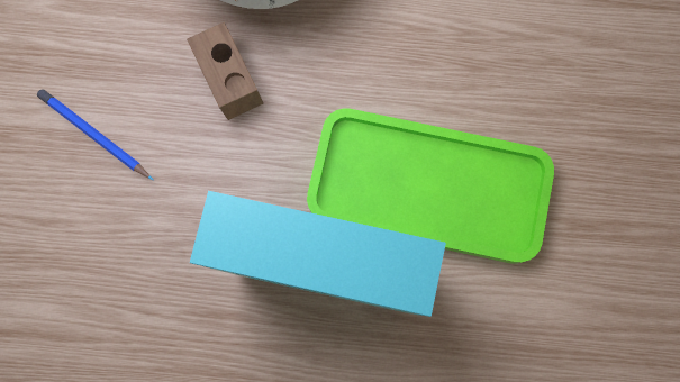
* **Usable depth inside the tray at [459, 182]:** 10mm
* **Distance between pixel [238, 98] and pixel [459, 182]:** 213mm
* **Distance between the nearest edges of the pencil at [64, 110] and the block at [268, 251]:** 100mm
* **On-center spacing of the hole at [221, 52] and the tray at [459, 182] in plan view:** 222mm
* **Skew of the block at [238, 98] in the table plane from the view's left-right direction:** 64 degrees
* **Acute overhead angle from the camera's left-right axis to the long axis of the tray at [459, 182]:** 12 degrees
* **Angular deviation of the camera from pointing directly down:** 11 degrees
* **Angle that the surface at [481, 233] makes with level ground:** 0 degrees
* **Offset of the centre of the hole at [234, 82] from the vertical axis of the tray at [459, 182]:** 197mm
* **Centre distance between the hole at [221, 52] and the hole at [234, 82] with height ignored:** 31mm
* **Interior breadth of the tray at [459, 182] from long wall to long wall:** 91mm
